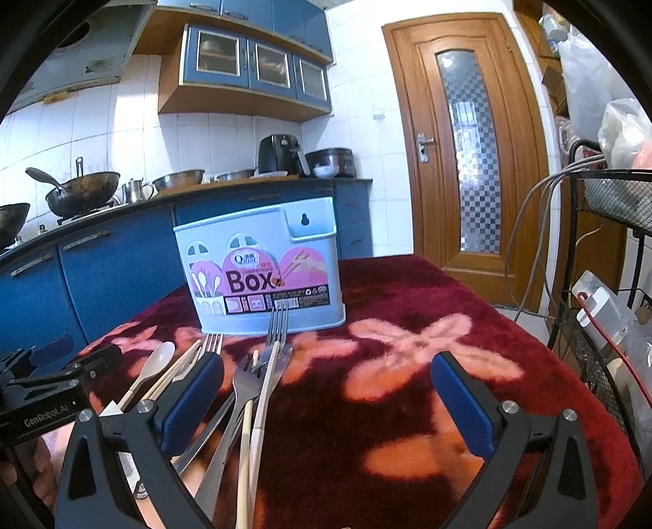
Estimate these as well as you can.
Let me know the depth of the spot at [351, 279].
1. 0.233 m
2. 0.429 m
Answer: 2
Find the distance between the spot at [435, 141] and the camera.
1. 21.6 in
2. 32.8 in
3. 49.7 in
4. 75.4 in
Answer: 3
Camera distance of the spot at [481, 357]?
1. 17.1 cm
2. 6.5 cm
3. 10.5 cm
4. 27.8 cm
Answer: 1
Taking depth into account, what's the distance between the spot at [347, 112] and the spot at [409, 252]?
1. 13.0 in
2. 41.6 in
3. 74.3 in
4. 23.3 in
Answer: 2
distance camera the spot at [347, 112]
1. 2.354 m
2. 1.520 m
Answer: 2
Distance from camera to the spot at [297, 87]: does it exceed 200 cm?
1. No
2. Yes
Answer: 1
